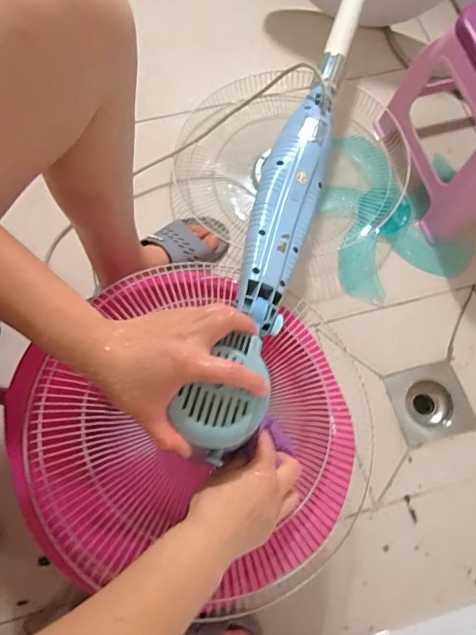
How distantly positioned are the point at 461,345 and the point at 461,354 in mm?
17

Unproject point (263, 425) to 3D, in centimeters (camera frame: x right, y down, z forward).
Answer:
(2.9, 12.0, 49.7)

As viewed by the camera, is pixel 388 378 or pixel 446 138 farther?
pixel 446 138

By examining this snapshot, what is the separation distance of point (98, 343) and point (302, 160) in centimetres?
35.4

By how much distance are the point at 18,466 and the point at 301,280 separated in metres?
0.530

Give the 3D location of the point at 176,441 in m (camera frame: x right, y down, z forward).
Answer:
(-0.053, 0.107, 0.384)

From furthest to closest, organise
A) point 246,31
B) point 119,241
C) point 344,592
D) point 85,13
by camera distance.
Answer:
1. point 246,31
2. point 344,592
3. point 119,241
4. point 85,13

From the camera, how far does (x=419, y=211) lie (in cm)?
85.6

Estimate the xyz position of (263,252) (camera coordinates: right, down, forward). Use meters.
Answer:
(0.029, -0.074, 0.511)

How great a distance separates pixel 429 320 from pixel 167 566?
0.638m

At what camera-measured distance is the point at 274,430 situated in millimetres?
496

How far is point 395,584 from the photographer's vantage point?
659 mm

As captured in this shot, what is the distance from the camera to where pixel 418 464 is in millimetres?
717

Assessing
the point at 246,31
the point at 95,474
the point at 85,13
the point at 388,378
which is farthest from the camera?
the point at 246,31

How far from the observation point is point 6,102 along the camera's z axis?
0.381 m

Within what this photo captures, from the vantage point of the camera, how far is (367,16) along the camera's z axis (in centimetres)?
99.8

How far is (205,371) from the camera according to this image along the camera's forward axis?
1.203 feet

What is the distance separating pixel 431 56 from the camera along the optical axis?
74.0 centimetres

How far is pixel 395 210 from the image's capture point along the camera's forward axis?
827mm

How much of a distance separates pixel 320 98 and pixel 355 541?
652 millimetres

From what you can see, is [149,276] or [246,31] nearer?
[149,276]

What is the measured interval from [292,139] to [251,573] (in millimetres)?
512

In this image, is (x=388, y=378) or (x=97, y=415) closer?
(x=97, y=415)
